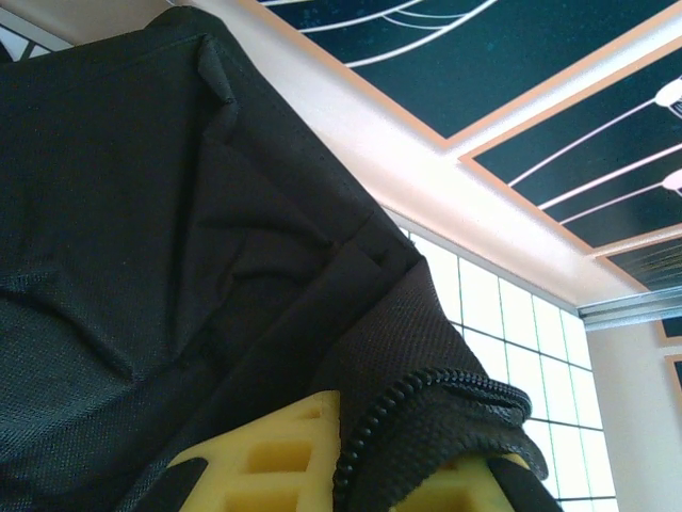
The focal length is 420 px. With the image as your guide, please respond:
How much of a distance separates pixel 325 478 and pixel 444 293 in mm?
497

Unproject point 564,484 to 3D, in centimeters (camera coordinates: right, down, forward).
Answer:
(31.9, 32.0, 59.1)

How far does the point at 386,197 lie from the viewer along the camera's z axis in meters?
0.515

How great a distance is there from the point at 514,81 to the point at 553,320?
0.500 metres

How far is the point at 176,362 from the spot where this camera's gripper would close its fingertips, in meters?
0.100

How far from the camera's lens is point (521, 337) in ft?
2.076

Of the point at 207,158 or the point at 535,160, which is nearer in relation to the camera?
the point at 207,158

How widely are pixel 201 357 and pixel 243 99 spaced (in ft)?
0.461

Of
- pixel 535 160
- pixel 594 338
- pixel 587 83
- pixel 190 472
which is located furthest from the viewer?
pixel 594 338

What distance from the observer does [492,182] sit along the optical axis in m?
0.482

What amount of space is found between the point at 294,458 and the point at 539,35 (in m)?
0.352

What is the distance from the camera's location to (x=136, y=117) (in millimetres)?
197

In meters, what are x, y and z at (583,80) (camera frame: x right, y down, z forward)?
(0.204, -0.148, 0.348)

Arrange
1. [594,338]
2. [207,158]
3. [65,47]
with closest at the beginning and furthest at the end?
[207,158]
[65,47]
[594,338]

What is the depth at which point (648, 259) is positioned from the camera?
647 millimetres

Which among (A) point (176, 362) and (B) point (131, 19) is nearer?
(A) point (176, 362)

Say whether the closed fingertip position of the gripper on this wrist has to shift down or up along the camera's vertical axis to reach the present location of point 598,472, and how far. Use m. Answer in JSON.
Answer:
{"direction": "down", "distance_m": 0.308}

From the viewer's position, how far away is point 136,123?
0.196m

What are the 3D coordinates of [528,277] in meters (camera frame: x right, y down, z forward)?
(0.324, 0.033, 0.719)

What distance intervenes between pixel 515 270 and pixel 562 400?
216 millimetres

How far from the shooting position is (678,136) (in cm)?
40.1

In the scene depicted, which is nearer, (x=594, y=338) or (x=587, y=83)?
(x=587, y=83)

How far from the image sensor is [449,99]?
375mm

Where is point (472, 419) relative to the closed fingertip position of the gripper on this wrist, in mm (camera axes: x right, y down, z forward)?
(19, -10, -30)

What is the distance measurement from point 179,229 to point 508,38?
282 millimetres

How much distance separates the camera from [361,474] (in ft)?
0.199

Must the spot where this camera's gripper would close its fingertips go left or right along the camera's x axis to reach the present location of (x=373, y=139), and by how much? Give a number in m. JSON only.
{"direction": "right", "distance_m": 0.033}
